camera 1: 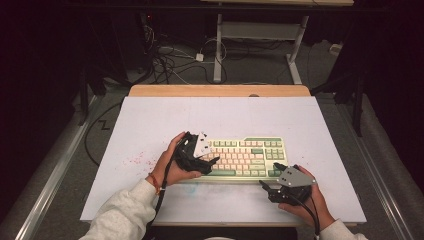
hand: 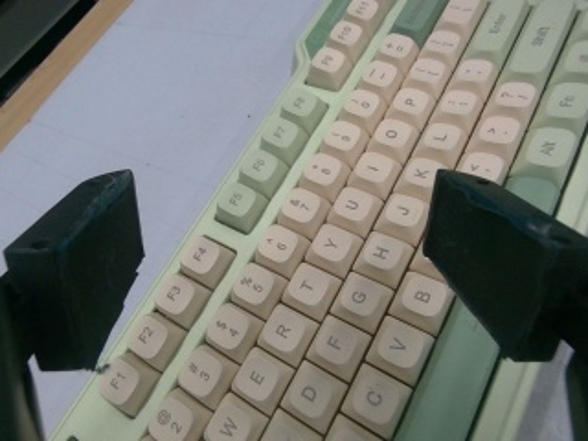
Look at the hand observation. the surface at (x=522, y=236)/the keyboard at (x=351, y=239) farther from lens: The keyboard at (x=351, y=239)
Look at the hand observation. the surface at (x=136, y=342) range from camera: 150 millimeters
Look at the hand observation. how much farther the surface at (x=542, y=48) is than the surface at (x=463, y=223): 87 millimeters
